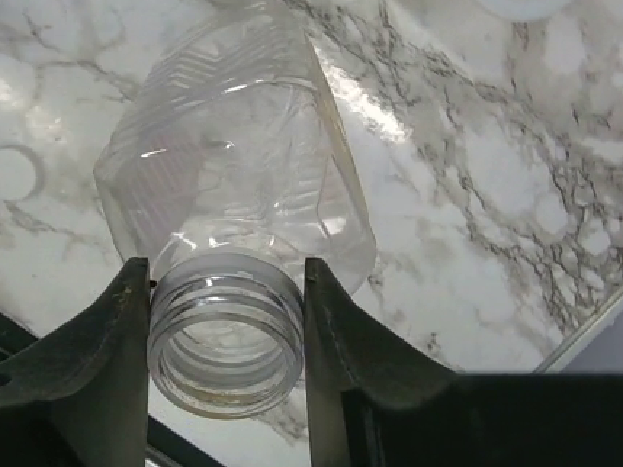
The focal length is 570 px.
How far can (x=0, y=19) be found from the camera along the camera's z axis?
0.364 m

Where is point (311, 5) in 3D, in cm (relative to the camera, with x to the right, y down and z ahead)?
(0.0, -15.9, 38.9)

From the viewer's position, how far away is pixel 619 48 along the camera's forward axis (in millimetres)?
426

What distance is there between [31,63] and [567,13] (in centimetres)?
38.2

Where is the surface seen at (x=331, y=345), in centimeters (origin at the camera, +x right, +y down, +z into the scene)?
(0.3, 1.7, 9.0)

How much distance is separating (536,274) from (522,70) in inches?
6.35

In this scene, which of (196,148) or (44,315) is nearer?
(196,148)

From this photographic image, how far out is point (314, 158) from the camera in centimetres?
19.4

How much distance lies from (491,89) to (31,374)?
406mm

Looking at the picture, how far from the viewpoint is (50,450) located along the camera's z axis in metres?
0.061

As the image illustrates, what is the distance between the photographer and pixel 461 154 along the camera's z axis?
435 mm

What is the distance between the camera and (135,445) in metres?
0.105

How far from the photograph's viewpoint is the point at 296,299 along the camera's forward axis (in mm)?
155

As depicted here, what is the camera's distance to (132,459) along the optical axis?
101 mm

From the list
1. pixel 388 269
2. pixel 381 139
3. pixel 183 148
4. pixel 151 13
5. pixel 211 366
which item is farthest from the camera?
pixel 388 269

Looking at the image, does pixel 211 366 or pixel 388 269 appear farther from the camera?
pixel 388 269

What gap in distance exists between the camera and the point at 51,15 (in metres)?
0.368

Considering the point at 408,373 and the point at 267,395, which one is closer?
the point at 408,373

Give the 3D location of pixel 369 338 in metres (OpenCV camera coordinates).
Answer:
(0.009, 0.017, 0.093)

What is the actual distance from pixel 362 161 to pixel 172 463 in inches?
11.87

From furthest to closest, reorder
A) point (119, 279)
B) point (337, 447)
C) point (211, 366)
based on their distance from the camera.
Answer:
point (211, 366)
point (119, 279)
point (337, 447)

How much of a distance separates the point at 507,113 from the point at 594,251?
5.35 inches

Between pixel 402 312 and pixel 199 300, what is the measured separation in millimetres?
342
